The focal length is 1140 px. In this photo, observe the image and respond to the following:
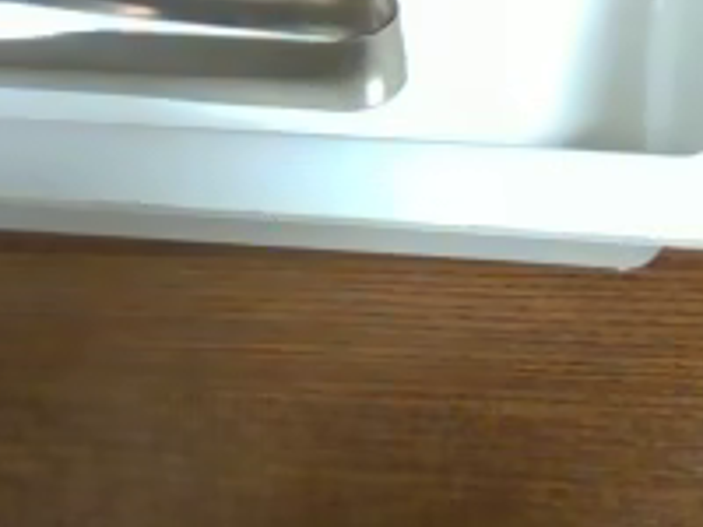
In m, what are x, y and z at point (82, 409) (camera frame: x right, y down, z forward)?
(-0.050, 0.028, 0.223)

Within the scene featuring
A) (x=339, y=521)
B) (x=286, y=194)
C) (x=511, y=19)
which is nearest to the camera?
(x=286, y=194)

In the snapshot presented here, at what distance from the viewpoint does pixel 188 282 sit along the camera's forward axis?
0.765 feet

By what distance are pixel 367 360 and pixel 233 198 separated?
2.09 inches

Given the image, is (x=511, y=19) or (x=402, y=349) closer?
(x=402, y=349)

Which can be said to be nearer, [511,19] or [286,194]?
[286,194]

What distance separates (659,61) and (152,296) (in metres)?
0.112

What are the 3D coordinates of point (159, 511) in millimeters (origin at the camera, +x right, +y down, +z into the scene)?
(-34, 45, 210)

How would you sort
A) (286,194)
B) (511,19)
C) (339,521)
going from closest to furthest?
(286,194) < (339,521) < (511,19)

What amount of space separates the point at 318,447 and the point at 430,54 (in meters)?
0.091

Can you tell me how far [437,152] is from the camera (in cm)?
17.5

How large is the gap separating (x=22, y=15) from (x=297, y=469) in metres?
0.129

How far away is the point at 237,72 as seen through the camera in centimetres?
25.0

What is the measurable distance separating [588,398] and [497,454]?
20 mm

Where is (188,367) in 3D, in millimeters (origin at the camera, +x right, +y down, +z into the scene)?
(-31, 20, 224)

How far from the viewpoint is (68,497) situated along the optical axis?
214mm

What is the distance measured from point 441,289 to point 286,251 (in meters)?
0.033

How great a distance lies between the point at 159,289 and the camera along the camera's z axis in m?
0.234

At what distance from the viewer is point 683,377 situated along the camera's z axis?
205 millimetres

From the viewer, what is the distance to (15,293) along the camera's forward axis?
0.784 ft

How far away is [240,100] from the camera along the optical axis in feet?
0.827

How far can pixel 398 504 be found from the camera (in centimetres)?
20.2
